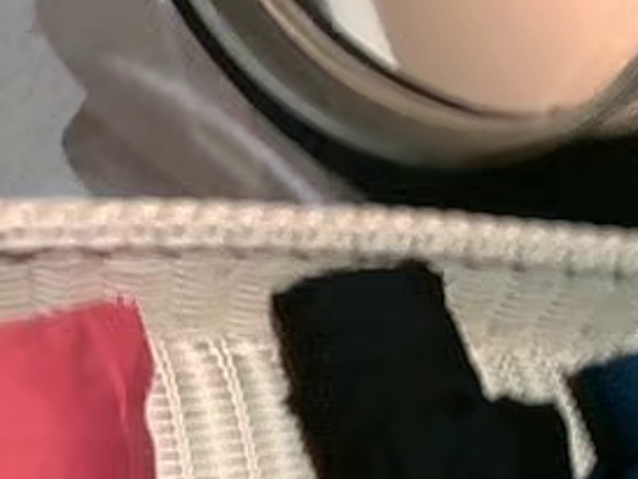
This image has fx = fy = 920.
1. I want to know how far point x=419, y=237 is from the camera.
34.7cm
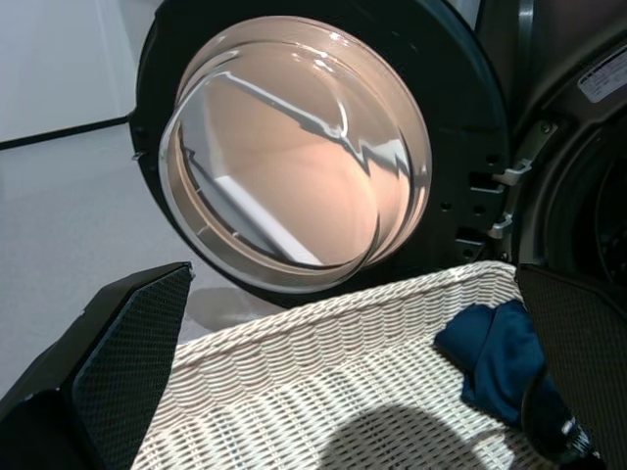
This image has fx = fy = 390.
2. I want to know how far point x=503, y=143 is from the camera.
34.1cm
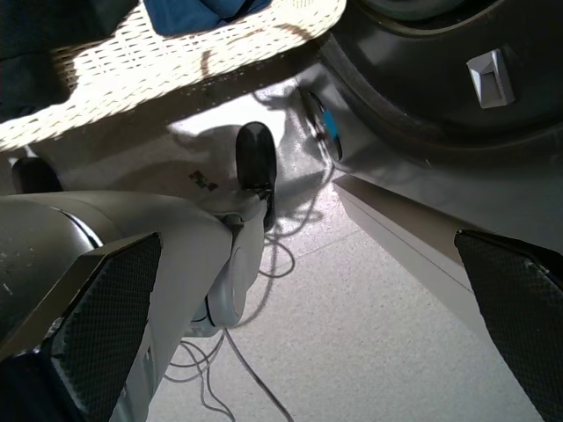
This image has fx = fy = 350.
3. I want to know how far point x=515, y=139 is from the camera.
16.4cm
